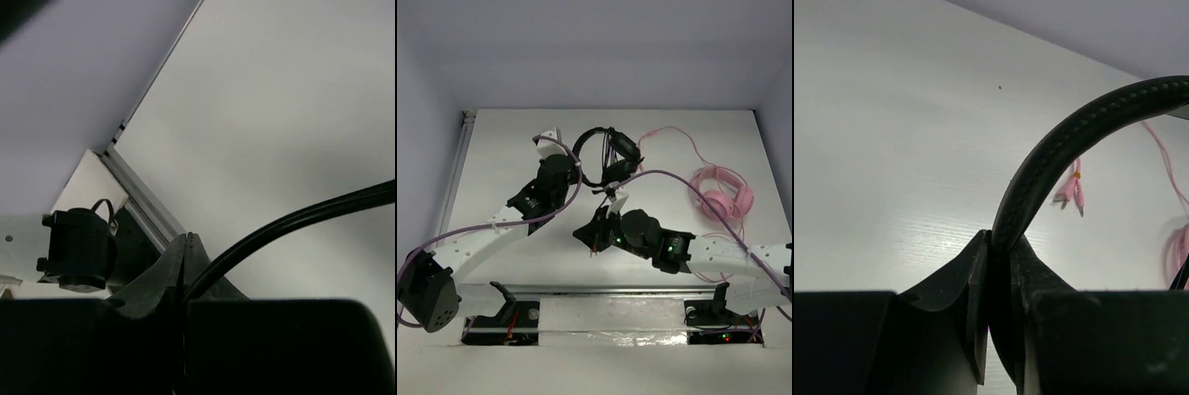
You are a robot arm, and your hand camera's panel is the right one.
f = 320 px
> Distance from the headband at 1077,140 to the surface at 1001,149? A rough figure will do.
0.33 m.
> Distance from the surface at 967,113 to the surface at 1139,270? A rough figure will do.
0.33 m.
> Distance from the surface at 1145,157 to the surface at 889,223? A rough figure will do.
0.43 m.
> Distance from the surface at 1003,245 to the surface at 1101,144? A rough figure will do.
0.45 m.
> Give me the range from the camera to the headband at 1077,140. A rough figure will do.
0.11 m.
